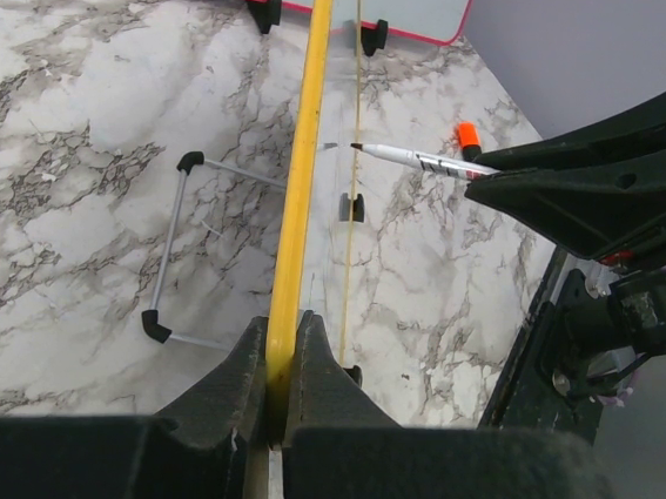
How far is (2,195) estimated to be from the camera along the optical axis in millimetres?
315

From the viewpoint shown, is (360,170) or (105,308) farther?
(360,170)

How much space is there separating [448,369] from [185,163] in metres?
0.309

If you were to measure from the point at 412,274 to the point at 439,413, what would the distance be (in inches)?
5.35

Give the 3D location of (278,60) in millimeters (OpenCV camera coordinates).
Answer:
(-55, -191, 515)

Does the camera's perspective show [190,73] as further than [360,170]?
No

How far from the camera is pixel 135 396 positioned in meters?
0.318

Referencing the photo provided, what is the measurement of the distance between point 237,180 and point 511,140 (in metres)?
0.467

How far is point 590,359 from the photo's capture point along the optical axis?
2.022 feet

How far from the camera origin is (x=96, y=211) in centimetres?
34.7

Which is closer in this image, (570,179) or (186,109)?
(570,179)

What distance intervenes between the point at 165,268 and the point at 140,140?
0.346 feet

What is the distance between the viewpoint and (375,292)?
18.73 inches

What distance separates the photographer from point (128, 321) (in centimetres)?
33.3

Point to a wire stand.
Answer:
(169,241)

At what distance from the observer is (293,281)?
0.401ft

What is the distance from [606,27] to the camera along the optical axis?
2.341 ft

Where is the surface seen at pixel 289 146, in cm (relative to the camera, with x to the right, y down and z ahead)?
(-4.1, -9.7, 48.0)
